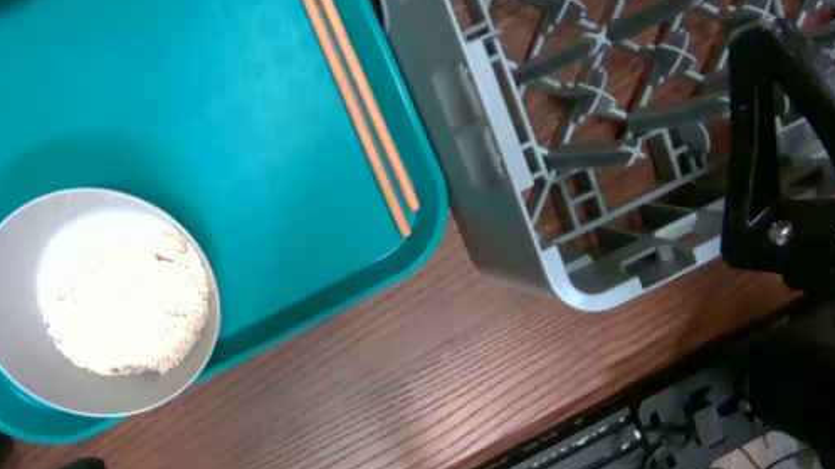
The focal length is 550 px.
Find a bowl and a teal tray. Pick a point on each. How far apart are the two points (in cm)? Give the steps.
Bowl: at (88, 394), depth: about 29.8 cm
Teal tray: at (31, 93), depth: about 29.4 cm
Gap across the image: about 16.7 cm
Depth gap = 29.8 - 29.4 = 0.4 cm
Straight-line distance = sqrt(gap across the image^2 + depth gap^2) = sqrt(16.7^2 + 0.4^2) = 16.7 cm
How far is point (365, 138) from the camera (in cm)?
31.9
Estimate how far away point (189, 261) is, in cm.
31.3
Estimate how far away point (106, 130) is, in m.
0.303
